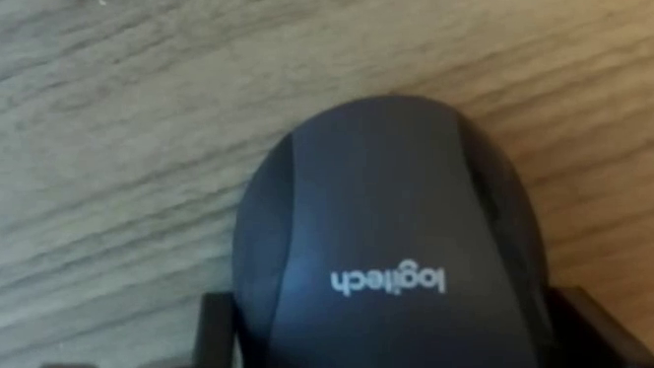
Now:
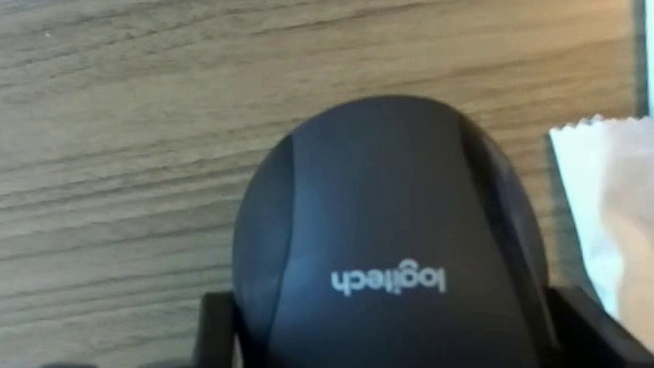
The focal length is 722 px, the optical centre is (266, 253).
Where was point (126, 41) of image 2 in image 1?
out of view
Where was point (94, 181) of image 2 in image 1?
[198, 200]
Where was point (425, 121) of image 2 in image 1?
moved
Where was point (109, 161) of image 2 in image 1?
[217, 167]
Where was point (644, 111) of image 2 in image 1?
out of view
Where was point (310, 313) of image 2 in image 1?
moved
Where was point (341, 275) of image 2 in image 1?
moved
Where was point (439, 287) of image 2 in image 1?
moved
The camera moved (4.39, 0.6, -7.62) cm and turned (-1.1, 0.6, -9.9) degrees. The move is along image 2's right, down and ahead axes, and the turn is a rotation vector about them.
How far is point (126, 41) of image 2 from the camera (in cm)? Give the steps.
In image 1: out of view, so can't triangulate
Depth: about 23.5 cm
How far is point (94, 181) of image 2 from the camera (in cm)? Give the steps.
In image 1: (198, 200)
Lens distortion: small
Corrected for the turn = (198, 200) rotated by (1.1, -0.6, 9.9) degrees = (202, 174)
Parallax in x = 202 - 94 = 108 px
Pixels from centre = 202 - 266 = -64 px
Depth = (focal length * move right - pixels from centre * move ahead) / parallax = (722 * 4.39 - (-64) * (-7.62)) / 108 = (3169.58 - 487.68) / 108 = 2681.9 / 108 = 24.8 cm
